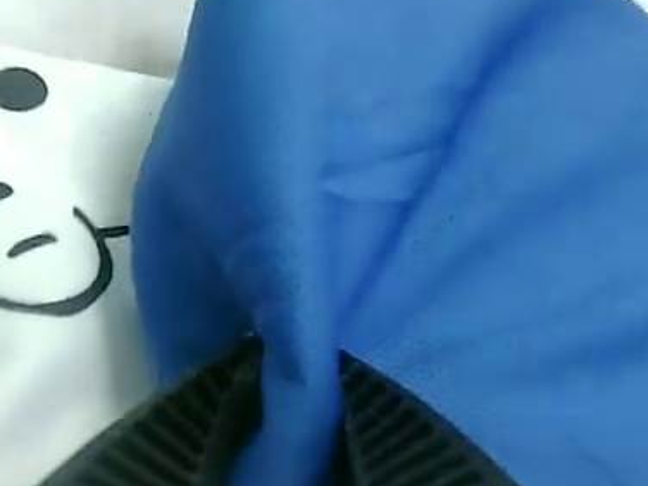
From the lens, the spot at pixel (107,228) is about 16.5 cm away.
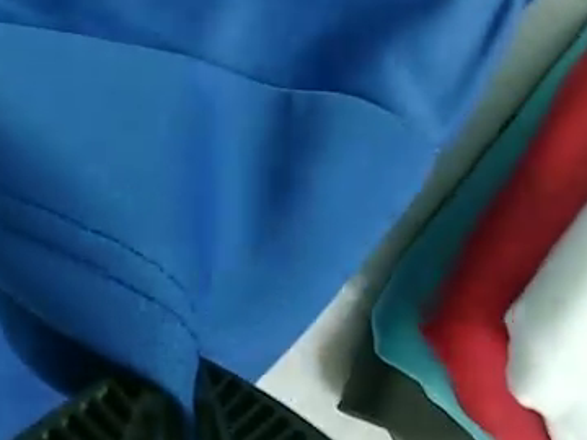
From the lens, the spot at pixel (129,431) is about 10.8 cm away.
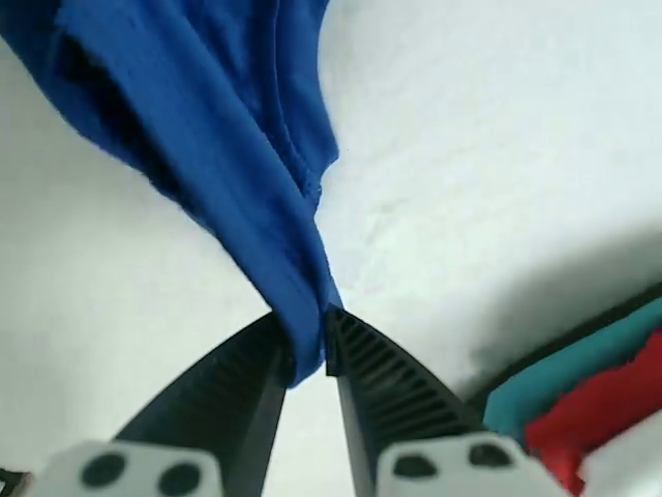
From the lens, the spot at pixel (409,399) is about 9.4 cm away.
